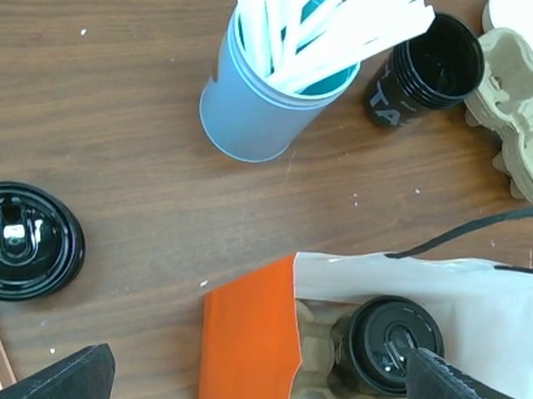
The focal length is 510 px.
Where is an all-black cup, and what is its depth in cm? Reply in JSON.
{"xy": [454, 64], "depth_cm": 52.8}
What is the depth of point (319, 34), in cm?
42.3
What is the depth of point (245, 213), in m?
0.53
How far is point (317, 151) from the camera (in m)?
0.56
